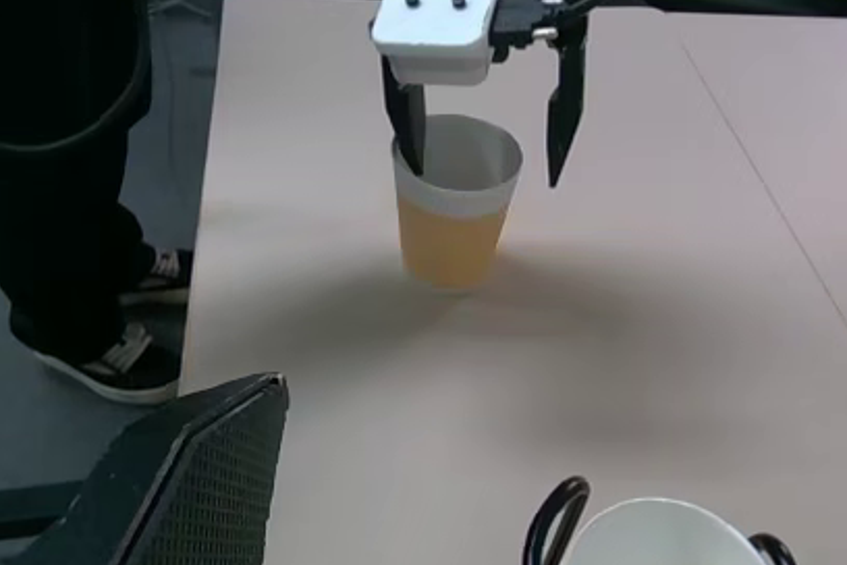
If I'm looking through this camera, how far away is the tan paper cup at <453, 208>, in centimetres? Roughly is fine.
42 centimetres.
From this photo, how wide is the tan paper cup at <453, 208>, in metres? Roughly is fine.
0.06 metres.
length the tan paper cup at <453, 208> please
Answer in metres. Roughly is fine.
0.10 metres.
